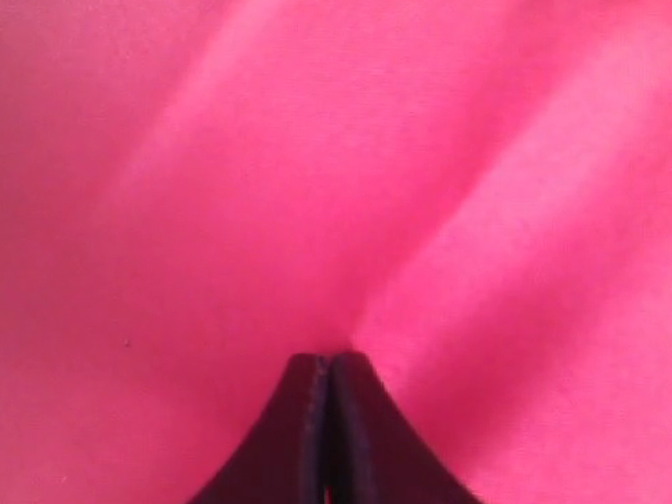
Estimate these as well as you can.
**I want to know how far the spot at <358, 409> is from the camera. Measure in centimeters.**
Looks like 9.7 centimeters.

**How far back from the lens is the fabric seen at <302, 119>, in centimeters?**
Roughly 12.0 centimeters.

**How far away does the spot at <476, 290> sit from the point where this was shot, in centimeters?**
Approximately 11.7 centimeters.

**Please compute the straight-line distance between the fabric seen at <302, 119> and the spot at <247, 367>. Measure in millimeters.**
Close to 46 millimeters.

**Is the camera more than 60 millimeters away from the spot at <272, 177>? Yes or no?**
Yes

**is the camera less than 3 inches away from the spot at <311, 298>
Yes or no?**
No

